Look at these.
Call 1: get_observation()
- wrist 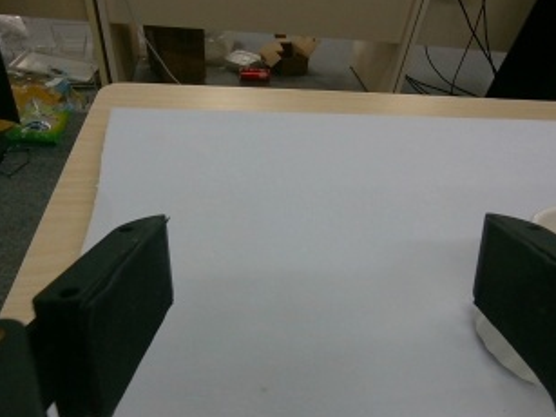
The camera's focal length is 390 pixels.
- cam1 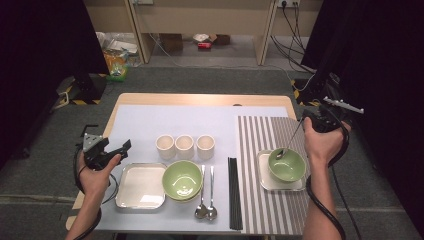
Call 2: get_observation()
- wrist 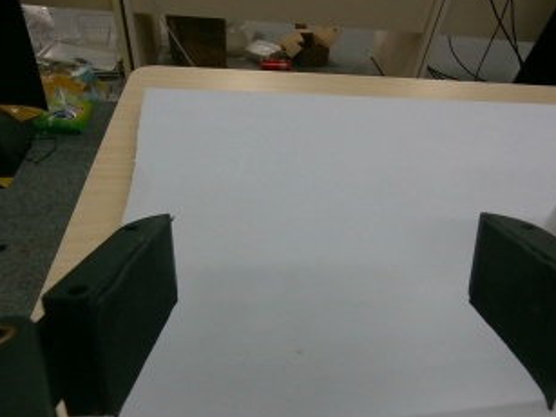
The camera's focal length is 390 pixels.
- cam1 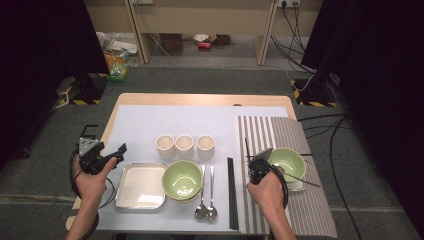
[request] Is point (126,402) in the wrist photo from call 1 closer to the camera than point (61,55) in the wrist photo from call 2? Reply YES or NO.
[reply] YES
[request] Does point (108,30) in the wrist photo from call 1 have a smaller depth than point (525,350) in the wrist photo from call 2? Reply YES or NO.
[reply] NO
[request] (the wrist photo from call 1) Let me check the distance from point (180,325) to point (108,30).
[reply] 5.1 feet
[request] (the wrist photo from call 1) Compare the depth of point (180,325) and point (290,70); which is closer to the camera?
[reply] point (180,325)
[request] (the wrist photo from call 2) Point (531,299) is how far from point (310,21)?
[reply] 5.4 feet
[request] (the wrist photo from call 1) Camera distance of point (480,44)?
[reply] 5.1 feet
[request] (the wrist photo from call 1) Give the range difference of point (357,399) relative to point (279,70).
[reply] -6.2 feet
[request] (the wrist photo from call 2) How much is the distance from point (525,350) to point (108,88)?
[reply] 6.1 feet
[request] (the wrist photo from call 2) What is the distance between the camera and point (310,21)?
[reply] 5.0 feet
